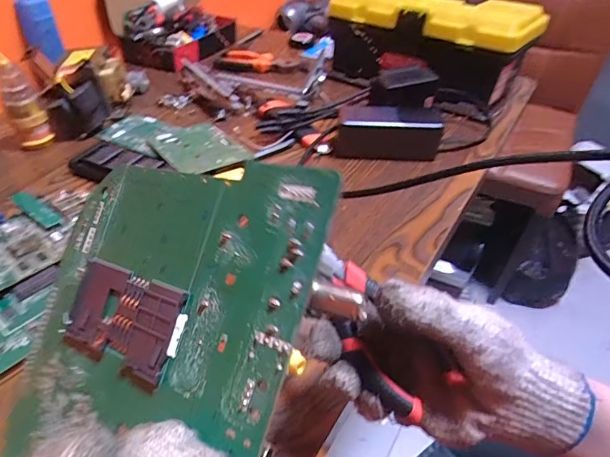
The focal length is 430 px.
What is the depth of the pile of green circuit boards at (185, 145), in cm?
62.0
